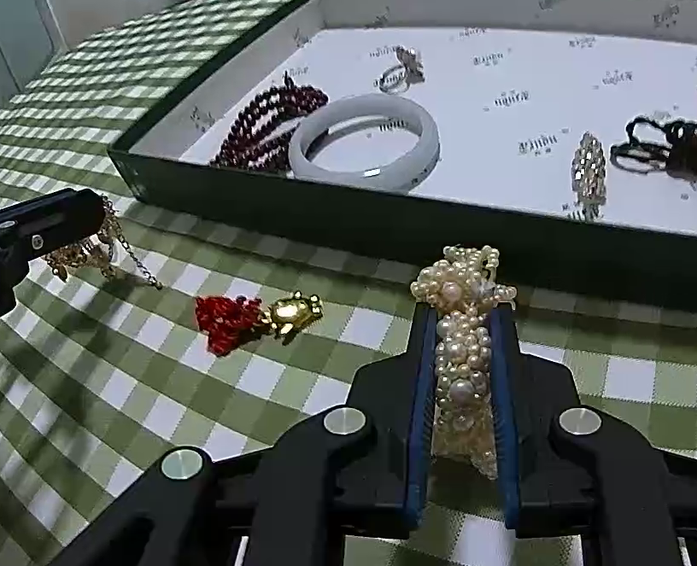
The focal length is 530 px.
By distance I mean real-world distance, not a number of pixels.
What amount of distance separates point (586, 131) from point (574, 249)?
0.321ft

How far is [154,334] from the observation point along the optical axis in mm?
205

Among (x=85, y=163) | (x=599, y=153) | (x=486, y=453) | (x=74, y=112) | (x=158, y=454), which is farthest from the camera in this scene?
(x=74, y=112)

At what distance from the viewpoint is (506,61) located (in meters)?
0.27

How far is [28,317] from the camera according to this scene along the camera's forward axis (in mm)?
236

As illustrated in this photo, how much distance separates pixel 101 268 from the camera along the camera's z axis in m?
0.22

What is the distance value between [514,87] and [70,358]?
0.25 metres

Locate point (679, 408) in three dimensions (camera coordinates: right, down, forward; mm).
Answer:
(91, 40, 126)

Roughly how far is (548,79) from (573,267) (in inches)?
5.63

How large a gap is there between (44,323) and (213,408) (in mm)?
120

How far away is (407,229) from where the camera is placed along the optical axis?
0.17 m

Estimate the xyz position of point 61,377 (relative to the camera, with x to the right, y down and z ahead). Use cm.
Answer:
(-12.6, 4.5, 20.3)

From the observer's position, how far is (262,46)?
1.055 feet

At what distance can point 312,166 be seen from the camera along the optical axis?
227 mm

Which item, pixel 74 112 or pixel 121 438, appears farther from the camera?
pixel 74 112

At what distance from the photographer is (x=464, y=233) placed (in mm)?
162

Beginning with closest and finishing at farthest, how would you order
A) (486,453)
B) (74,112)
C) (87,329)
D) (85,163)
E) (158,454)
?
(486,453) → (158,454) → (87,329) → (85,163) → (74,112)

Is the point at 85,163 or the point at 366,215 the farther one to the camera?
the point at 85,163

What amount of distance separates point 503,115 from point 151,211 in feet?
0.61

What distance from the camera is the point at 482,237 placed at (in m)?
0.16

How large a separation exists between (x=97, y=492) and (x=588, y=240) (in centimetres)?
18.3

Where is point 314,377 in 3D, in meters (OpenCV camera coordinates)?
(-0.012, 0.031, 0.172)
